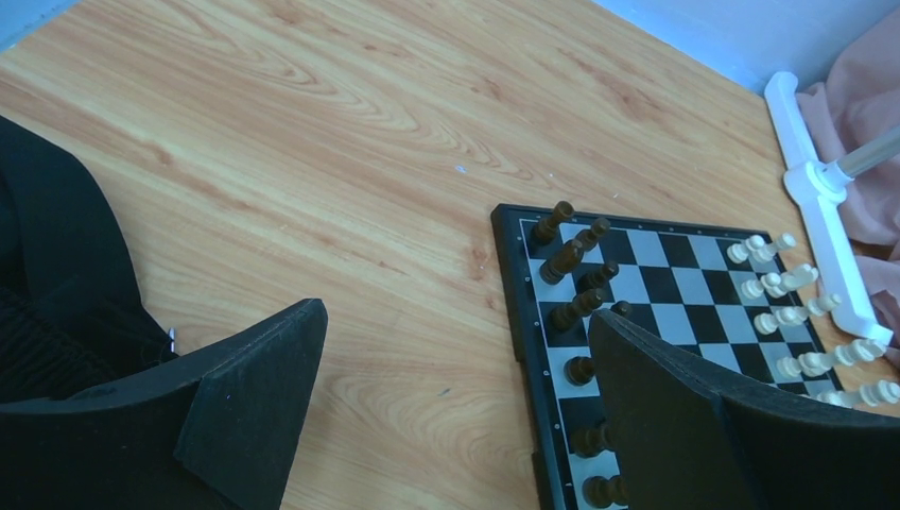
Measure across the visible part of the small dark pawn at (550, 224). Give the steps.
Physical span ≈ 3.5 cm
Edge pixels: (535, 240), (570, 205)
Span in pixels = sqrt((570 - 535)^2 + (240 - 205)^2) = 49 px
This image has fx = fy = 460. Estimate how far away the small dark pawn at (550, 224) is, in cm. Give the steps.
Depth = focal length * physical span / span in pixels = 460 * 3.5 / 49 = 32.9 cm
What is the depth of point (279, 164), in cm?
30.5
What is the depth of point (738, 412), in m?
0.069
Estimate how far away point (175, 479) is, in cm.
7.3
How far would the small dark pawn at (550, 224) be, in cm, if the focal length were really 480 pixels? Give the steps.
Depth = focal length * physical span / span in pixels = 480 * 3.5 / 49 = 34.3 cm
